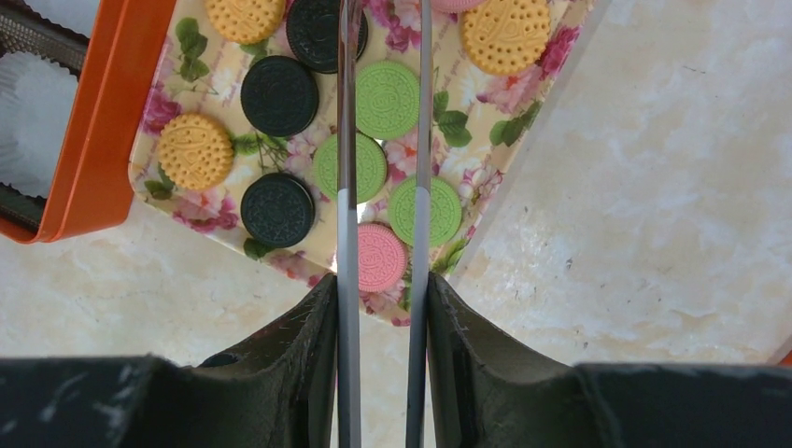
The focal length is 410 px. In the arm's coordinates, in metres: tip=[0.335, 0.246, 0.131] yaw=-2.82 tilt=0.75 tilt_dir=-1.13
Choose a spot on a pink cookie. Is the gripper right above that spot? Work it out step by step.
Pink cookie: at (380, 247)
Spot straight below the gripper: (406, 239)
Error right in the picture ≈ -0.017 m
Error up in the picture ≈ -0.006 m
Picture right, in the arm's axes = (cos(yaw), sin(yaw)) = (cos(-2.82), sin(-2.82)) = (-0.949, -0.316)
Picture up, in the arm's axes = (-sin(yaw), cos(yaw)) = (0.316, -0.949)
Move = error right × picture right + error up × picture up = -0.017 × (-0.949, -0.316) + (-0.006) × (0.316, -0.949) = (0.014, 0.011) m
Target = tip + move = (0.335, 0.246) + (0.014, 0.011) = (0.349, 0.257) m
Length of the move = √(0.014² + 0.011²) = 0.018 m
Lined up (within 0.02 m)? 0.018 < 0.02, so yes
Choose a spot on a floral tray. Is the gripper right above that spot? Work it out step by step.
Floral tray: at (487, 105)
Spot straight below the gripper: (406, 239)
Error right in the picture ≈ 0.047 m
Error up in the picture ≈ 0.080 m
Picture right, in the arm's axes = (cos(yaw), sin(yaw)) = (cos(-2.82), sin(-2.82)) = (-0.949, -0.316)
Picture up, in the arm's axes = (-sin(yaw), cos(yaw)) = (0.316, -0.949)
Move = error right × picture right + error up × picture up = 0.047 × (-0.949, -0.316) + 0.080 × (0.316, -0.949) = (-0.019, -0.091) m
Target = tip + move = (0.335, 0.246) + (-0.019, -0.091) = (0.316, 0.155) m
Length of the move = √((-0.019)² + (-0.091)²) = 0.093 m
Lined up (within 0.02 m)? 0.093 ≥ 0.02, so no
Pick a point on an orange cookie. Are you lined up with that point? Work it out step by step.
Orange cookie: at (507, 23)
Spot straight below the gripper: (406, 239)
Error right in the picture ≈ 0.054 m
Error up in the picture ≈ 0.120 m
Picture right, in the arm's axes = (cos(yaw), sin(yaw)) = (cos(-2.82), sin(-2.82)) = (-0.949, -0.316)
Picture up, in the arm's axes = (-sin(yaw), cos(yaw)) = (0.316, -0.949)
Move = error right × picture right + error up × picture up = 0.054 × (-0.949, -0.316) + 0.120 × (0.316, -0.949) = (-0.013, -0.131) m
Target = tip + move = (0.335, 0.246) + (-0.013, -0.131) = (0.322, 0.115) m
Length of the move = √((-0.013)² + (-0.131)²) = 0.132 m
Lined up (within 0.02 m)? 0.132 ≥ 0.02, so no
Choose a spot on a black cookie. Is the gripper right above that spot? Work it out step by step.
Black cookie: at (278, 93)
Spot straight below the gripper: (406, 239)
Error right in the picture ≈ -0.075 m
Error up in the picture ≈ 0.086 m
Picture right, in the arm's axes = (cos(yaw), sin(yaw)) = (cos(-2.82), sin(-2.82)) = (-0.949, -0.316)
Picture up, in the arm's axes = (-sin(yaw), cos(yaw)) = (0.316, -0.949)
Move = error right × picture right + error up × picture up = -0.075 × (-0.949, -0.316) + 0.086 × (0.316, -0.949) = (0.098, -0.058) m
Target = tip + move = (0.335, 0.246) + (0.098, -0.058) = (0.433, 0.188) m
Length of the move = √(0.098² + (-0.058)²) = 0.114 m
Lined up (within 0.02 m)? 0.114 ≥ 0.02, so no
